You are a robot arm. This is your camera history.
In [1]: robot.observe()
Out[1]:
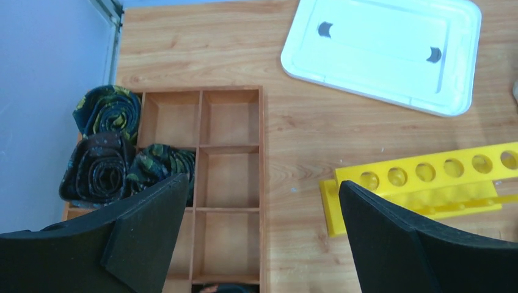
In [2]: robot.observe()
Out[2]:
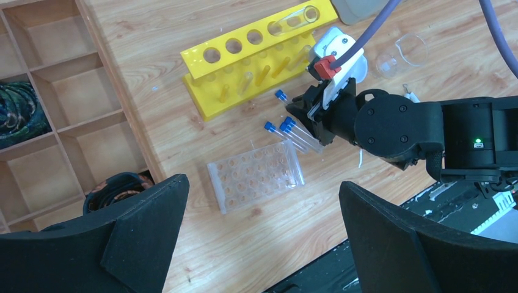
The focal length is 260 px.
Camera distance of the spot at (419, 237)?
roughly 7.3 cm
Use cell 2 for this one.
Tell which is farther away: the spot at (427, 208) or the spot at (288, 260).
the spot at (427, 208)
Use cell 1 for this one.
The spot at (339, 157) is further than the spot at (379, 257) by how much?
roughly 29.4 cm
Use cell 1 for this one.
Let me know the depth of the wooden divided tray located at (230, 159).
roughly 39.4 cm
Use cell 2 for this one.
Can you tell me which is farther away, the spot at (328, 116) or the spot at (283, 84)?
the spot at (283, 84)
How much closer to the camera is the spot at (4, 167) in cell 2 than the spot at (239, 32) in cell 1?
12.3 cm
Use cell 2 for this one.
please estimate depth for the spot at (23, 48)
roughly 33.3 cm
